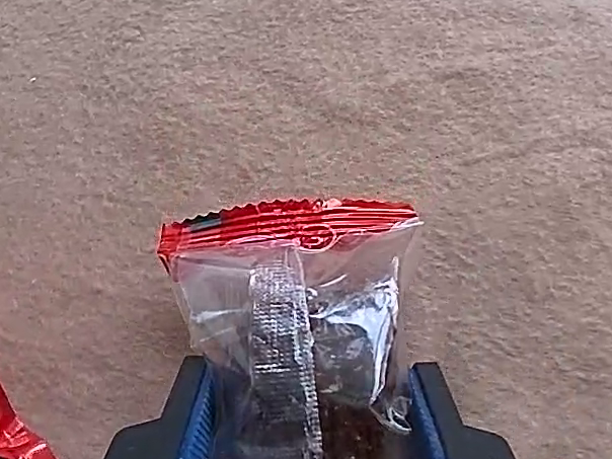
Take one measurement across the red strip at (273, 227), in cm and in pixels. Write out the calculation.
Actual span ≈ 5.2 cm
Endpoints: (158, 242), (414, 209)
Apparent span = sqrt((414 - 158)^2 + (242 - 209)^2) = 258 px
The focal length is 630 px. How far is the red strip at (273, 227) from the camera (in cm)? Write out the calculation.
Depth = focal length * actual span / apparent span = 630 * 5.2 / 258 = 12.7 cm
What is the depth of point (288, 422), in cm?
9.5
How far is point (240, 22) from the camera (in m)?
0.173
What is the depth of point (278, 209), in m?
0.121
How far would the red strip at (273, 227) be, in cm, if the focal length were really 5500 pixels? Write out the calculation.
Depth = focal length * actual span / apparent span = 5500 * 5.2 / 258 = 110.9 cm
